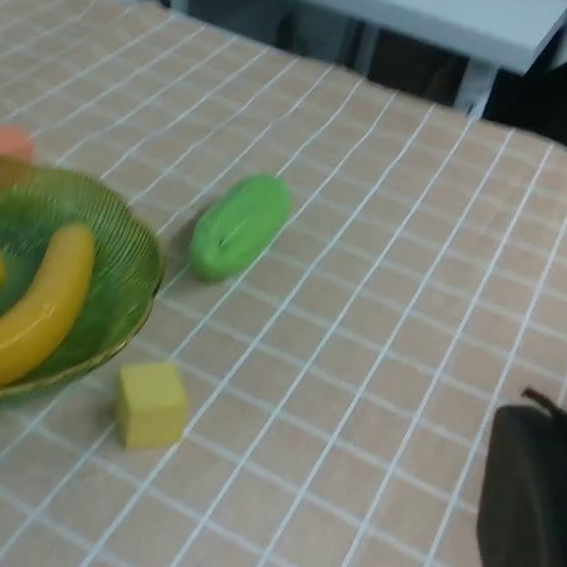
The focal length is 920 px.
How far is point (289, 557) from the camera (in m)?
0.51
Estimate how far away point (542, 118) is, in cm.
146.6
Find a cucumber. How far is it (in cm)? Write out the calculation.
Position in the image: (237, 228)
Edge pixels: (216, 204), (263, 251)
Size in the image = sqrt((263 - 216)^2 + (251 - 204)^2) = 66 px
Actual size: about 5.0 cm
Distance from the camera = focal length * actual size / size in the image = 920 * 5.0 / 66 = 69.7 cm
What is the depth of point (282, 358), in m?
0.64
